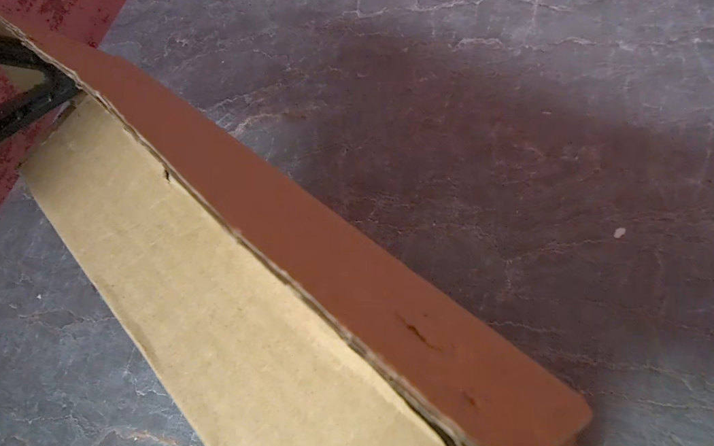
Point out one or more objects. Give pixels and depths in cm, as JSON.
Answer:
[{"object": "paper box", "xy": [239, 317], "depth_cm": 16.0}]

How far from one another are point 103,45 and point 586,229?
0.63 m

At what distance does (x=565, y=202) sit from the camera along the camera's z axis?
0.904ft

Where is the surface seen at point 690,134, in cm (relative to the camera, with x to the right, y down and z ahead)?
(20.4, -5.2, 24.8)

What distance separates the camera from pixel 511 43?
34.5cm

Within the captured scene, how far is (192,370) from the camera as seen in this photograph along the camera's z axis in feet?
0.53

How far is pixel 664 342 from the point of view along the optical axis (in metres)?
0.21

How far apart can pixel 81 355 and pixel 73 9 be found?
45.5 cm

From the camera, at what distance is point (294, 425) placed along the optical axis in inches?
5.22

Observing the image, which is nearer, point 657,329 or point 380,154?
point 657,329

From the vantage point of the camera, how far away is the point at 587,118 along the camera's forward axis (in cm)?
28.9

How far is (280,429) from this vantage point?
0.14m

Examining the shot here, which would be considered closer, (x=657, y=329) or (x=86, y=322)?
(x=657, y=329)

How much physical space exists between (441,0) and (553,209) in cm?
21.4

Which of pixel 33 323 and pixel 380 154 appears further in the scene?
pixel 33 323

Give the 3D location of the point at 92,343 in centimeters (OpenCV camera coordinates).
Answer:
(-22.6, 10.3, 46.1)

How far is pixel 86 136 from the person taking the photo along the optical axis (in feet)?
0.82

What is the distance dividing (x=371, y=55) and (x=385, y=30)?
2.5cm
